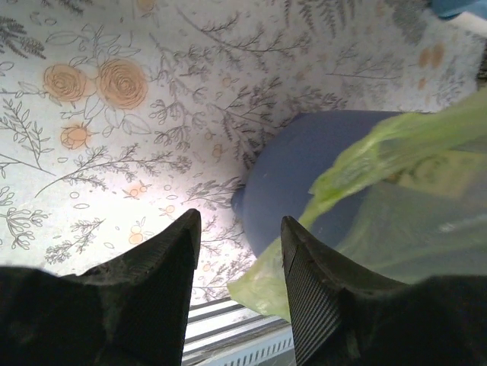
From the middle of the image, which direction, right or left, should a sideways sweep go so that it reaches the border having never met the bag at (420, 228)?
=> left
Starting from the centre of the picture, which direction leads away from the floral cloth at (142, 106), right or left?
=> right
